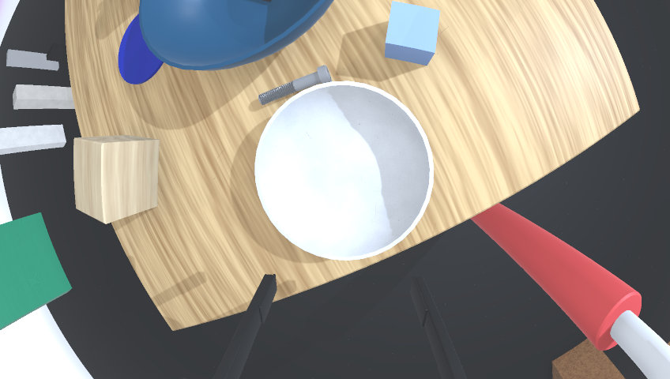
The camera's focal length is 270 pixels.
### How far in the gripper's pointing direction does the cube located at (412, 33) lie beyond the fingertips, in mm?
58 millimeters

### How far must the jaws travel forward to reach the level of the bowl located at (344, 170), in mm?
88 millimeters

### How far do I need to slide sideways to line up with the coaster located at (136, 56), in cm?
left: 23.9 centimeters

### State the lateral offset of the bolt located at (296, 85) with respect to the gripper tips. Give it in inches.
left: 1.5 inches

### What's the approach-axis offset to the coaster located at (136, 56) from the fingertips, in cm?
12.5 centimeters

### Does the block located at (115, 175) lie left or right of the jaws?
left

